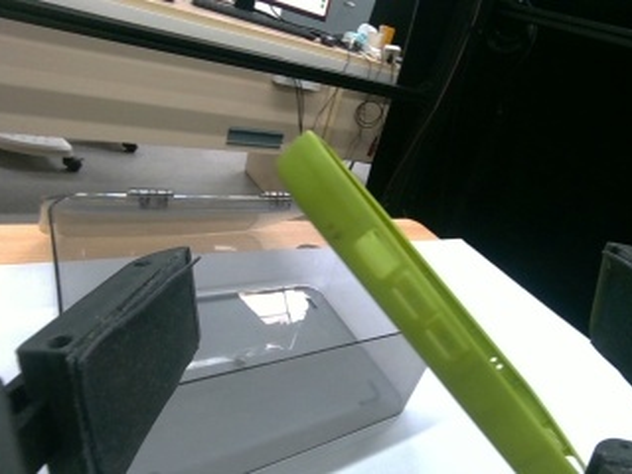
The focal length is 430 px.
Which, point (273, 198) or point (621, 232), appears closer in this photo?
point (273, 198)

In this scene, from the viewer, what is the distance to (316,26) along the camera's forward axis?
1.831 metres

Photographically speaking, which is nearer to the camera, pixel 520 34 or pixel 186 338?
pixel 186 338

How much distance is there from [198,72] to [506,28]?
3.225 ft

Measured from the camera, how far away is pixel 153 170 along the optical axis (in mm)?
1992

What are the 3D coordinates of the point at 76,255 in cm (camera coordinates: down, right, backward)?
(1.3, -16.5, -30.9)

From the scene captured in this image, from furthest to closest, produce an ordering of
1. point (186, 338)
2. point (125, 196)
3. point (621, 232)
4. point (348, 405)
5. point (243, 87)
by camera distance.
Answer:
point (243, 87), point (621, 232), point (125, 196), point (348, 405), point (186, 338)

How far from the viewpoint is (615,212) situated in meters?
1.123

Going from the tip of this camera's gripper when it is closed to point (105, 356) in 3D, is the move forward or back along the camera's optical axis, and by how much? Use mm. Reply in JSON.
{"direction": "back", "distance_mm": 49}

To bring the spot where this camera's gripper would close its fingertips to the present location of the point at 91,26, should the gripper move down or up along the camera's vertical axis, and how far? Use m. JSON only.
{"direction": "up", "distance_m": 0.437}

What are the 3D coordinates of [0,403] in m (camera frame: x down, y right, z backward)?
(0.020, -0.038, -0.055)

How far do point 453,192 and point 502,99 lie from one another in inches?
15.09

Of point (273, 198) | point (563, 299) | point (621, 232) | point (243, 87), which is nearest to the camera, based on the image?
point (273, 198)

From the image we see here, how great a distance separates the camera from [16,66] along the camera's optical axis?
1.153 metres

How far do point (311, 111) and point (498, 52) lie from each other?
26.63 inches

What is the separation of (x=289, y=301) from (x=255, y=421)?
18.6 centimetres

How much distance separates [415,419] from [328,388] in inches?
4.58

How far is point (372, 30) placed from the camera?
6.151ft

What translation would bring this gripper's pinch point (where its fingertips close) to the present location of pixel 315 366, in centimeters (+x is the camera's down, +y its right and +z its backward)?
(6.1, -1.9, -11.6)

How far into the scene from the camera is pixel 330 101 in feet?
5.275

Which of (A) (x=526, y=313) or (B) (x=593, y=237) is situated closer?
(A) (x=526, y=313)

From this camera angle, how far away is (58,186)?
65.91 inches

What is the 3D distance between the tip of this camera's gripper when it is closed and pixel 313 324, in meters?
0.288

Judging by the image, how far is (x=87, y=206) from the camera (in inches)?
11.67

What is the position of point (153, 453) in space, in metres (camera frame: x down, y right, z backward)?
(0.101, -0.075, -0.205)

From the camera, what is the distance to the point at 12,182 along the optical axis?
1621 mm

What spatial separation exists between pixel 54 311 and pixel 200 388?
197 mm
